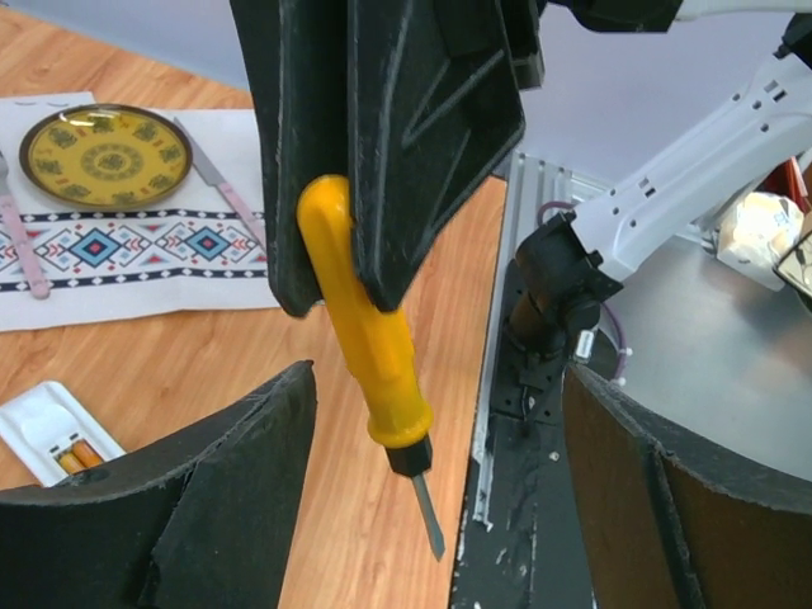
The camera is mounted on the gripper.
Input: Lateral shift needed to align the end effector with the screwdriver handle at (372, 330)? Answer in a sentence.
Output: Compared with the fingertips, the screwdriver handle at (372, 330) sits off to the side by 1.5 cm to the left.
